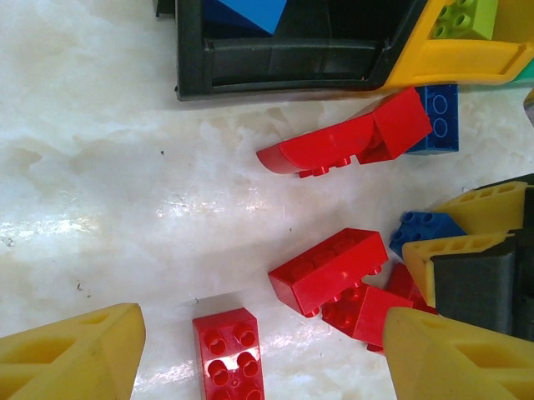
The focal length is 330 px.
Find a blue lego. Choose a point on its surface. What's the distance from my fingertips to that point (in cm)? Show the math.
Where the fingertips would meet: pixel (264, 322), depth ≈ 9.4 cm
Blue lego: pixel (420, 225), depth ≈ 22.2 cm
Ahead = object depth - fingertip depth = 22.2 - 9.4 = 12.8 cm
Right of the fingertips ≈ 10.7 cm
Down from the fingertips ≈ -1.9 cm
Total distance = √(ahead² + right² + down²) = √(12.8² + 10.7² + (-1.9)²) = 16.8 cm
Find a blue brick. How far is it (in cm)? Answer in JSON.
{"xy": [249, 14], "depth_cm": 15.8}
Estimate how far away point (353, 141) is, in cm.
18.5
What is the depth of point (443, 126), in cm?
22.6
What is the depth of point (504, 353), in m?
0.069
